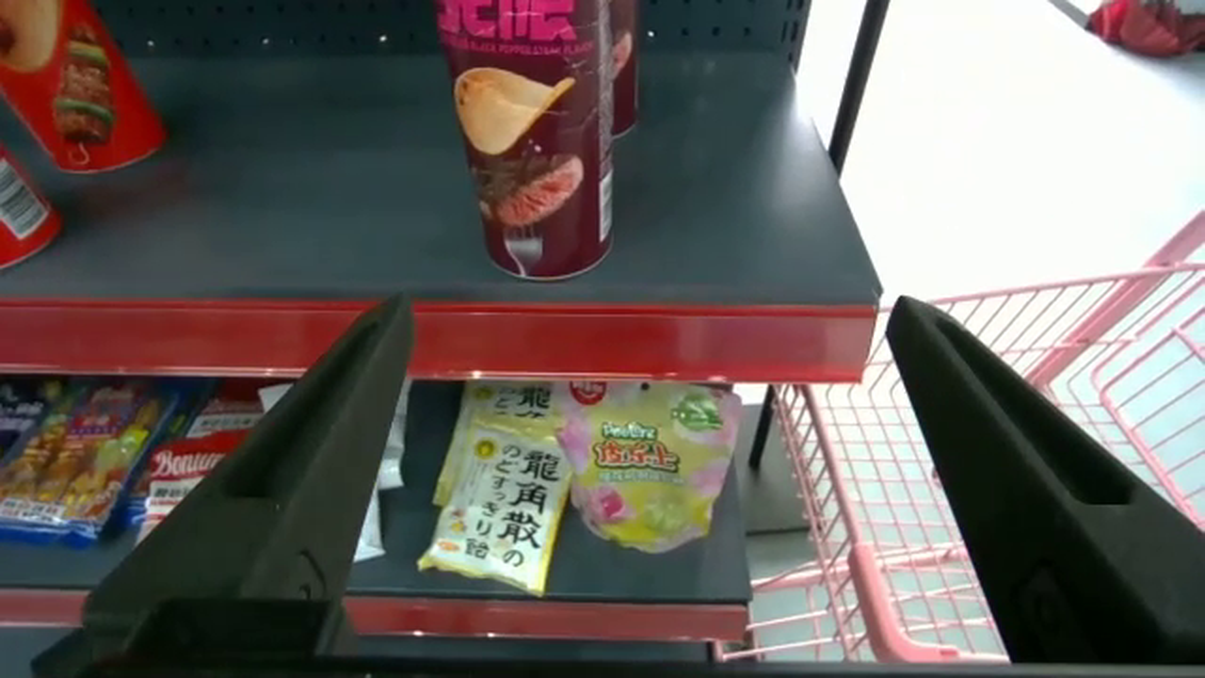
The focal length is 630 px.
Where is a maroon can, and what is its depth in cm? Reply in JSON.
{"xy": [524, 46], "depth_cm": 22.4}
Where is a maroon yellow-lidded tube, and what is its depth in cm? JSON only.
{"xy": [78, 100], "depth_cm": 36.9}
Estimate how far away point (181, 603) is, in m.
0.064
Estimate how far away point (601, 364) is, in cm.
30.8
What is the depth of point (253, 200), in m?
0.374
